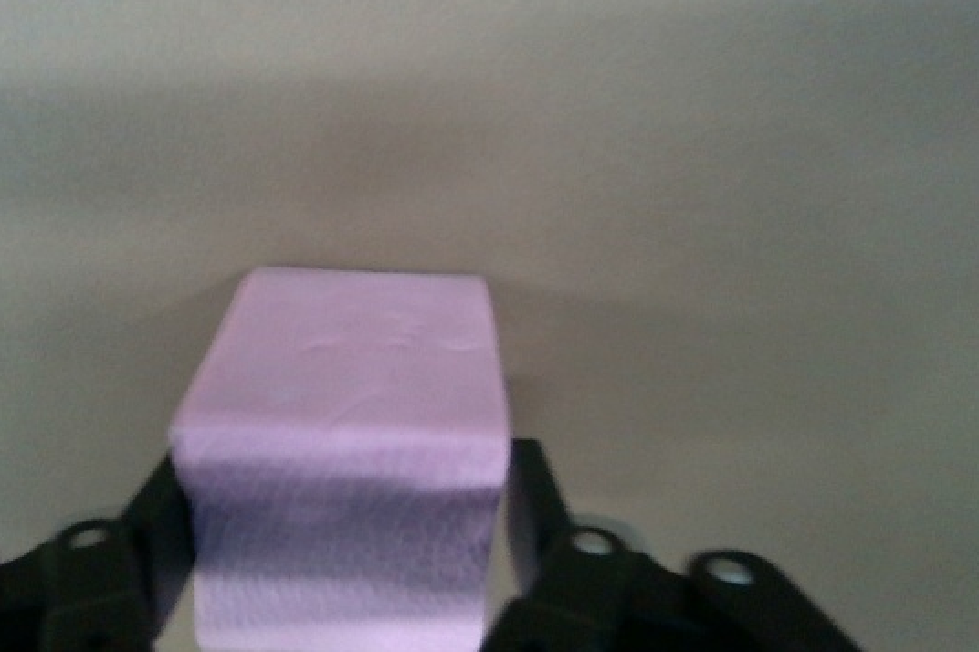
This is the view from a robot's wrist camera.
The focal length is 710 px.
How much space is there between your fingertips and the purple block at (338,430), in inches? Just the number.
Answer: 1.9
